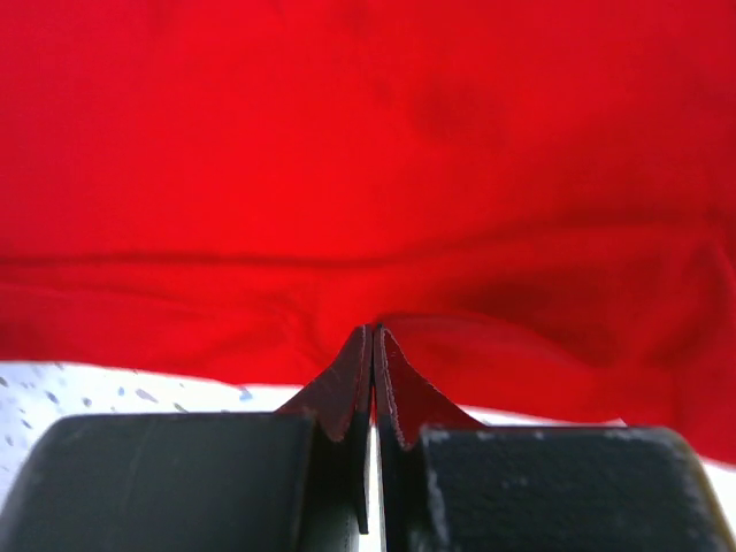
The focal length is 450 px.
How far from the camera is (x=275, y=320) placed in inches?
11.31

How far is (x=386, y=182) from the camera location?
0.228 meters

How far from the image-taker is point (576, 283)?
20.4 cm

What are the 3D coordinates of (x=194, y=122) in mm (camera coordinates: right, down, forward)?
(-108, -95, 266)

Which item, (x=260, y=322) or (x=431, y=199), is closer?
(x=431, y=199)

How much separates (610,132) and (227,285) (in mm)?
233

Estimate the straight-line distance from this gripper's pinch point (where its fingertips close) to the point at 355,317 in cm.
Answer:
11.2

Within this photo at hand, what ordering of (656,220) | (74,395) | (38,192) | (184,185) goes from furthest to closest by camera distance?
1. (74,395)
2. (38,192)
3. (184,185)
4. (656,220)

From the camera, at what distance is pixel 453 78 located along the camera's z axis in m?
0.199

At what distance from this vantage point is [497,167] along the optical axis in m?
0.203

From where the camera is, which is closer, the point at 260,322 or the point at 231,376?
the point at 260,322

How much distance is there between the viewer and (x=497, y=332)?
8.88 inches

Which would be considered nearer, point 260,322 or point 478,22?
point 478,22

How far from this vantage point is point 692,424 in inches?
7.89

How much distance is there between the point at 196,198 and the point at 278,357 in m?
0.114

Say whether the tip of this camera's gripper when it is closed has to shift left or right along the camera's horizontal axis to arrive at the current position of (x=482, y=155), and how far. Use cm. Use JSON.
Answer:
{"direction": "right", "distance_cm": 4.9}

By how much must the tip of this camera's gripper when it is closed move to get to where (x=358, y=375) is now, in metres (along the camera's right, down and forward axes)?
(-0.003, 0.002, -0.049)

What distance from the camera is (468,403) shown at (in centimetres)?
24.9

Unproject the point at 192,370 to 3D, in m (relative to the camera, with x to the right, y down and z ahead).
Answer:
(-0.139, 0.066, 0.340)

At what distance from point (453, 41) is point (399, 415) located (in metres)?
0.175

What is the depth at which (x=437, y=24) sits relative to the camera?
194 mm

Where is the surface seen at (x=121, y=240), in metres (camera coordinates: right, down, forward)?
(-0.187, -0.031, 0.328)

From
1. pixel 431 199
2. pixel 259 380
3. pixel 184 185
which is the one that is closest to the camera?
pixel 431 199

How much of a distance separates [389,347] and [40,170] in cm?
36.0

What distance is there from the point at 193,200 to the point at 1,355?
1.177ft

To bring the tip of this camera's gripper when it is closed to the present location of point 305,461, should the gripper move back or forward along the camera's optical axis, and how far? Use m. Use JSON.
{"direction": "back", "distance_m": 0.114}

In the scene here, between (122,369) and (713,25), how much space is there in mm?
436
